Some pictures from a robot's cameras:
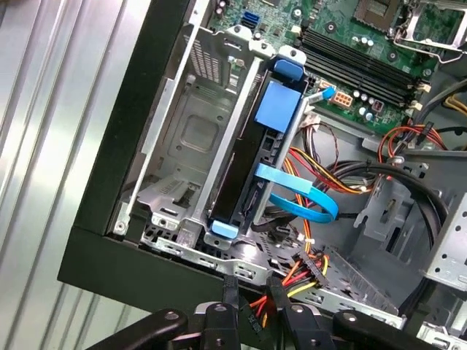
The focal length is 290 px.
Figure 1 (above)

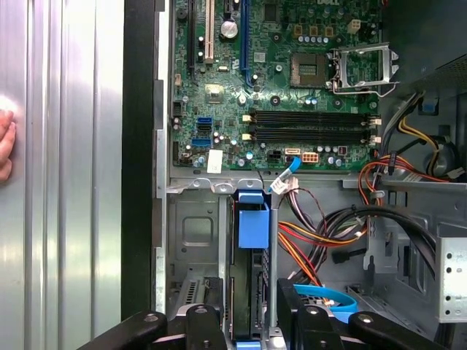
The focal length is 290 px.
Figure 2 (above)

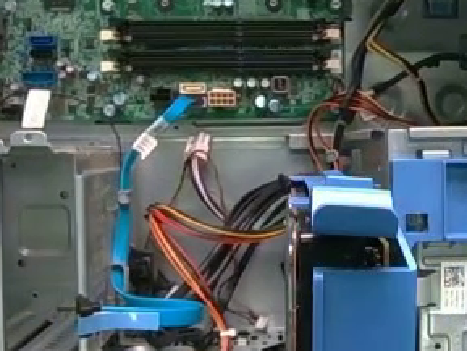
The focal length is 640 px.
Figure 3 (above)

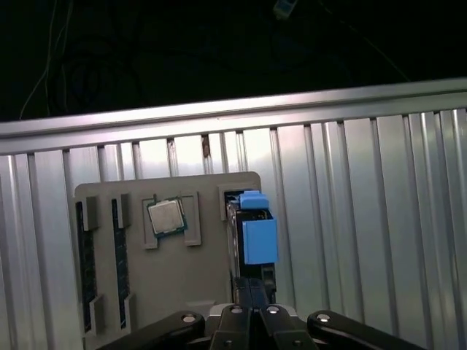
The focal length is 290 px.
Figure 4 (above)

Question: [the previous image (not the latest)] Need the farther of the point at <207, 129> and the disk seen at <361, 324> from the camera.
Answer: It's the point at <207, 129>.

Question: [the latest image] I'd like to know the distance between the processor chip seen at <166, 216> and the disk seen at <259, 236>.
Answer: Around 16.2 centimetres, point to point.

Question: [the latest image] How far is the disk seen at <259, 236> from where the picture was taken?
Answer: Its depth is about 17.3 centimetres.

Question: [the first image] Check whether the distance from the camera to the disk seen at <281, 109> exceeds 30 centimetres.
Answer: no

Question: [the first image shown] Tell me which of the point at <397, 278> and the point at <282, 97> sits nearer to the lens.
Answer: Looks like the point at <282, 97>.

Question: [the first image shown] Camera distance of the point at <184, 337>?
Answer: It's roughly 9.8 centimetres from the lens.

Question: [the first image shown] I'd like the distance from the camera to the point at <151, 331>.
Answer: Roughly 9.1 centimetres from the viewpoint.

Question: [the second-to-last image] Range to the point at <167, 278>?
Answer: It's roughly 44.2 centimetres from the lens.

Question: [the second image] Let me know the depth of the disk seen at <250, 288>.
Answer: The disk seen at <250, 288> sits about 20.5 centimetres away.

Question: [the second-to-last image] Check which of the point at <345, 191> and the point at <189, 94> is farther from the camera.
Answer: The point at <189, 94>, I'd say.

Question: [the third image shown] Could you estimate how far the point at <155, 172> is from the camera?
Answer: Depth: 45.9 centimetres.

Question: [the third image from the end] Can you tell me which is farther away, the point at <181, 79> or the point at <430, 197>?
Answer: The point at <181, 79>, I'd say.

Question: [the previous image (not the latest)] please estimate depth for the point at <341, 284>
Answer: Maybe 12.3 centimetres.

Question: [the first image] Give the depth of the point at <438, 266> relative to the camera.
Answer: Close to 18.6 centimetres.

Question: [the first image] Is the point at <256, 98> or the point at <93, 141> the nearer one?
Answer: The point at <256, 98> is closest.

